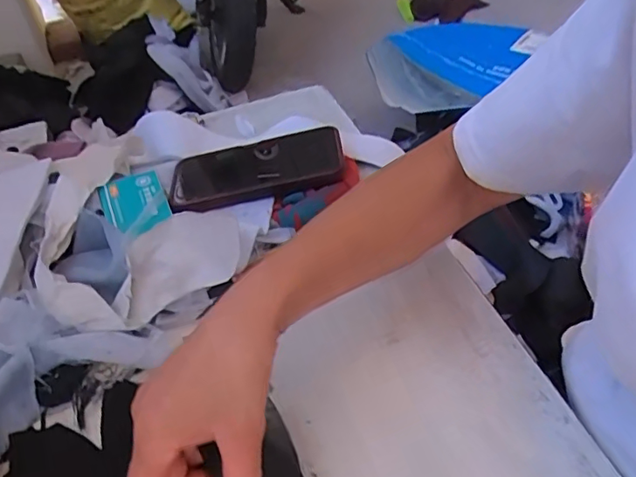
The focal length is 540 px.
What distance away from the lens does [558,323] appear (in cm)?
87.3

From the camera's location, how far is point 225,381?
0.917 feet

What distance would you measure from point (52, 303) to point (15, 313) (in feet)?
0.087

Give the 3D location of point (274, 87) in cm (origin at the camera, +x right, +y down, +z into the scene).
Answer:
(-13.6, -47.0, 168.1)

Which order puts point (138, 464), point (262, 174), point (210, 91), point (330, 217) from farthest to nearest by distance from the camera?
point (210, 91), point (262, 174), point (330, 217), point (138, 464)

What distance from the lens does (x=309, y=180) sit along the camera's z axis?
1.572 ft

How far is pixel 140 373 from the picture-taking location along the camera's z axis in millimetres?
392

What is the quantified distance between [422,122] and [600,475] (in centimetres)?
98.4

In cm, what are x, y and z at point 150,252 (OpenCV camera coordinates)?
(-13.1, 1.1, 41.6)

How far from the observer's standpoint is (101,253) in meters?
0.462

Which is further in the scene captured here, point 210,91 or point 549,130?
point 210,91

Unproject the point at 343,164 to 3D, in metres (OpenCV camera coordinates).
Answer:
(0.023, -0.067, 0.490)

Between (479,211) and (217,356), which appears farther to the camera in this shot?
(479,211)

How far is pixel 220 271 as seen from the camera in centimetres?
41.9

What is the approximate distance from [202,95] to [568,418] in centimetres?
122.2

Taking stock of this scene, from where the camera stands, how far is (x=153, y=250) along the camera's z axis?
0.416 meters

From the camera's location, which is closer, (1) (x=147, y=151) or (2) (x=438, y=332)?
(2) (x=438, y=332)

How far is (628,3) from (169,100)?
47.69 inches

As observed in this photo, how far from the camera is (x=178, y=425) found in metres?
0.265

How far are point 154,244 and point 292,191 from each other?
135 millimetres

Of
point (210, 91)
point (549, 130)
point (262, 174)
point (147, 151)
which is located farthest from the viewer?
point (210, 91)

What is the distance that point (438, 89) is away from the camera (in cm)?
113.7

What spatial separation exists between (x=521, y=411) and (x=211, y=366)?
8.33 inches
